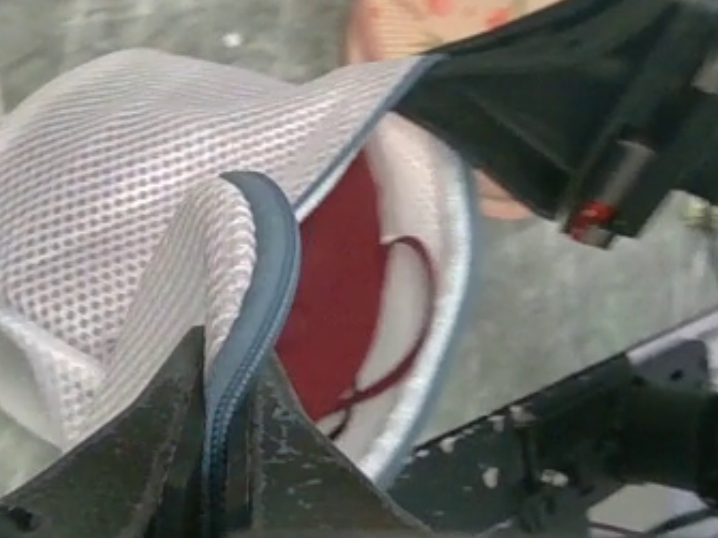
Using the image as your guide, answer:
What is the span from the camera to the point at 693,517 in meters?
0.659

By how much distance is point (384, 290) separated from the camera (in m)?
0.347

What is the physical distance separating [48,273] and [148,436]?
198 millimetres

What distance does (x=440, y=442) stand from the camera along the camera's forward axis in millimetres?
516

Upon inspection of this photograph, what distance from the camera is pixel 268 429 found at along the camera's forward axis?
0.099 meters

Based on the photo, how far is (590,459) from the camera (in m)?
0.590

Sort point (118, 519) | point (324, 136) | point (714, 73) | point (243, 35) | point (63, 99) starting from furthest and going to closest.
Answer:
1. point (243, 35)
2. point (63, 99)
3. point (324, 136)
4. point (714, 73)
5. point (118, 519)

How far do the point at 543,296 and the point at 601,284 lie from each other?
0.059m

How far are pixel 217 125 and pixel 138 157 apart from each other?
2.9cm

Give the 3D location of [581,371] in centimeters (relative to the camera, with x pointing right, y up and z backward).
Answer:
(13.8, -6.4, -59.9)

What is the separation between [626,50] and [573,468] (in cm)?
35.3

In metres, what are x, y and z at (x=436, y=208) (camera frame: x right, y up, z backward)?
(0.028, 0.023, -0.352)

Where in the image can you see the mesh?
[95, 234]

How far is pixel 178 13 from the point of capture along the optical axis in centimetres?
40.5

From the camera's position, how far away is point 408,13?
1.482 feet

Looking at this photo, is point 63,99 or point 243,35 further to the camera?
point 243,35

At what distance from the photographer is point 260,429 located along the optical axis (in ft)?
0.325

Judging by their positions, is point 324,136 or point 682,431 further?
point 682,431
